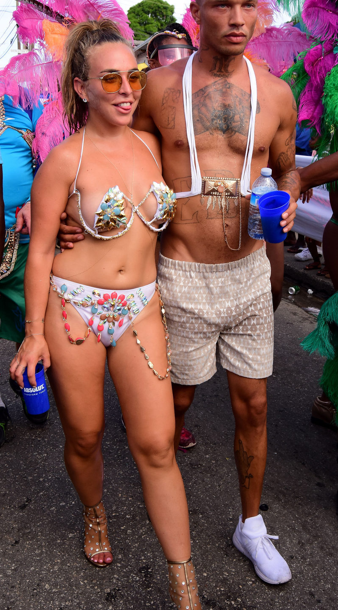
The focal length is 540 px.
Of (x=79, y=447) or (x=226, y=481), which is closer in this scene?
(x=79, y=447)

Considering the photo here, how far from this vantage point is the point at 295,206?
206 cm

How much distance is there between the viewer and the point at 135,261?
2.03 m

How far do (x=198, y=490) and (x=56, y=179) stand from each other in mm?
1789

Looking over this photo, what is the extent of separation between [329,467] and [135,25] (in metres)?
29.5

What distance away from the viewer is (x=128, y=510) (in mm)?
2706

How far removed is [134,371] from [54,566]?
104 centimetres

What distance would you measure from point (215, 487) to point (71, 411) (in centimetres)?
119

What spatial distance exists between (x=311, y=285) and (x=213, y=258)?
4.31m

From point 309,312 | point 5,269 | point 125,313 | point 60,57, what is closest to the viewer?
point 125,313

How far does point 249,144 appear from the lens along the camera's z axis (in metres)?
2.14

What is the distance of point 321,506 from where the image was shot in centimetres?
274

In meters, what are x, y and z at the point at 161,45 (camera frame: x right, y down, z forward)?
(-0.05, -1.73, 3.66)

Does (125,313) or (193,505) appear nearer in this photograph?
(125,313)

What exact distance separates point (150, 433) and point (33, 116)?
7.04ft

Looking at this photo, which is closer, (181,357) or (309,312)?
(181,357)

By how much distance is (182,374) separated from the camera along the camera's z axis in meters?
2.33

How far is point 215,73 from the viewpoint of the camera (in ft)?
7.06

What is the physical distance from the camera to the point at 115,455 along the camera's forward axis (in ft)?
10.5

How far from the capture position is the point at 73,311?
2.01 metres

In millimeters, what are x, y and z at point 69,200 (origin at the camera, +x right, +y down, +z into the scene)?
(-360, -375, 1968)

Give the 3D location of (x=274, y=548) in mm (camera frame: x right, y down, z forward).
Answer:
(468, 1073, 2362)

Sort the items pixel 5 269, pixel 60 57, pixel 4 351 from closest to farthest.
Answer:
pixel 60 57
pixel 5 269
pixel 4 351
